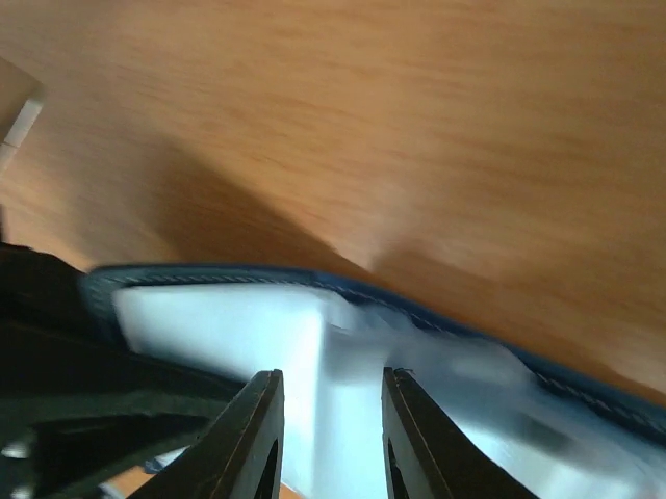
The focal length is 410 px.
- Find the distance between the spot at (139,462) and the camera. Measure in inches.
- about 4.9 inches
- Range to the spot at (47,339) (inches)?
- about 3.9 inches
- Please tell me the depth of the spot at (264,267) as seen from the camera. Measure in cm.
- about 10.6 centimeters
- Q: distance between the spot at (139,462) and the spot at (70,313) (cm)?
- about 5.1 centimeters
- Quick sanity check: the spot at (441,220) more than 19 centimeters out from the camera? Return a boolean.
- false
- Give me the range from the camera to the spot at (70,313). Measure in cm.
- about 10.9 centimeters
